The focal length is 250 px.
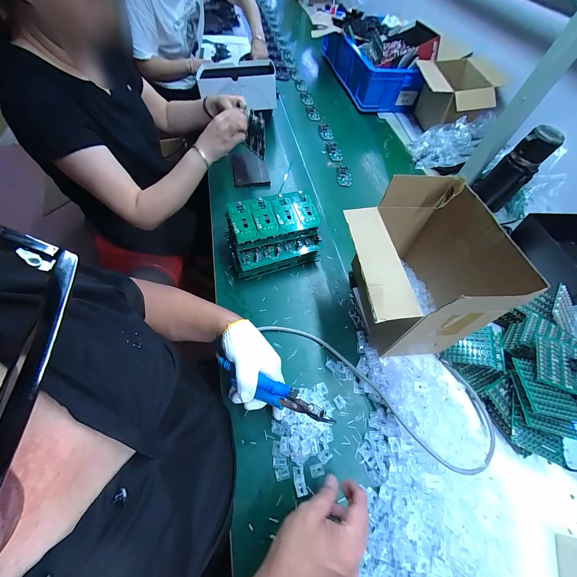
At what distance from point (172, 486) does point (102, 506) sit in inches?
2.88

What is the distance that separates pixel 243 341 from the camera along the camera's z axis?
399mm

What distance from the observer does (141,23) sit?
0.836 m

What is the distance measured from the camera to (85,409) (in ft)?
0.676

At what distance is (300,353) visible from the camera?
0.487m

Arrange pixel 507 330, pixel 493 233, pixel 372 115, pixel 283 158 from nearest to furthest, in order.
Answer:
pixel 493 233
pixel 507 330
pixel 283 158
pixel 372 115

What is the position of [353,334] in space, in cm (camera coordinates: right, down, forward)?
(13.2, 9.3, 51.3)

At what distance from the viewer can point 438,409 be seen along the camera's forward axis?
408mm

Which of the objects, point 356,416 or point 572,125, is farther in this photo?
point 572,125

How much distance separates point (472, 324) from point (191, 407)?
41.9cm

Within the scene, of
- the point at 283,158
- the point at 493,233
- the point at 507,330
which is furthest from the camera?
the point at 283,158

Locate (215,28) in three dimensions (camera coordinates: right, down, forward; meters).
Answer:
(-0.335, -1.200, 1.170)

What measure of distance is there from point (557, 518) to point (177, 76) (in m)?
1.489

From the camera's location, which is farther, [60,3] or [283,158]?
[283,158]

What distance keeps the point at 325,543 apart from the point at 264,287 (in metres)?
0.410

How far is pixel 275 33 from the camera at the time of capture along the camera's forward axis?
1.186m

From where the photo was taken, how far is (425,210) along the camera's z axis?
474 millimetres

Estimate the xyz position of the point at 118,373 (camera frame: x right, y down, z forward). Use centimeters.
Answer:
(-16.7, 8.3, 24.9)

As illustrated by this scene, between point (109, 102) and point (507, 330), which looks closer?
point (507, 330)

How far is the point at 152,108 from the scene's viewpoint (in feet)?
2.444

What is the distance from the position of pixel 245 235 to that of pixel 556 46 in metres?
0.703

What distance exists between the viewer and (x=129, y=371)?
0.860 ft

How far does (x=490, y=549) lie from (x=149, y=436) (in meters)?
0.443
